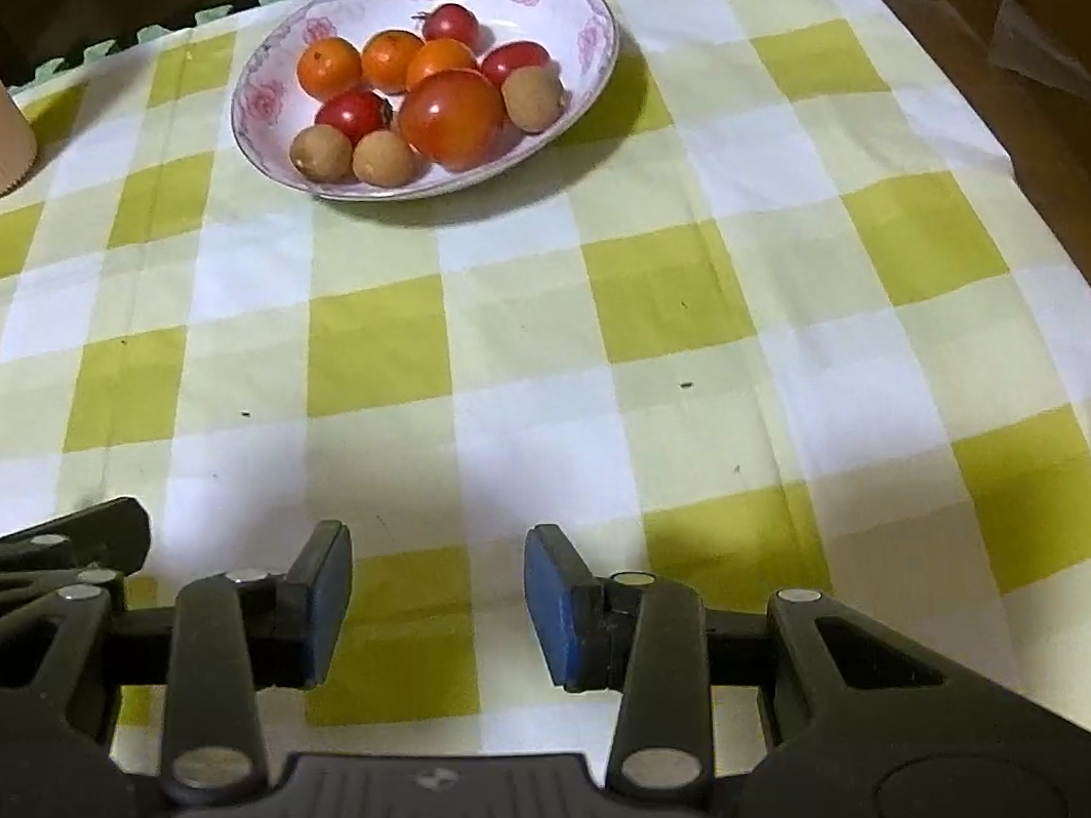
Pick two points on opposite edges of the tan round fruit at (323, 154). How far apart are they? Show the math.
Real size ~ 2.6 cm
Edge pixels: (289, 154), (352, 154)
Size in pixels = 352 - 289 = 63 px
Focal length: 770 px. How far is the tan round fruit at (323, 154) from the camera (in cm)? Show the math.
Depth = focal length * real size / size in pixels = 770 * 2.6 / 63 = 31.8 cm
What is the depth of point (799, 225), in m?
0.27
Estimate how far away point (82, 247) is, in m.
0.36
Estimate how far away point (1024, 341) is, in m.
0.22
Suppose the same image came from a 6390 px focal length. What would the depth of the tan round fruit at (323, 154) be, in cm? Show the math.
Depth = focal length * real size / size in pixels = 6390 * 2.6 / 63 = 263.7 cm
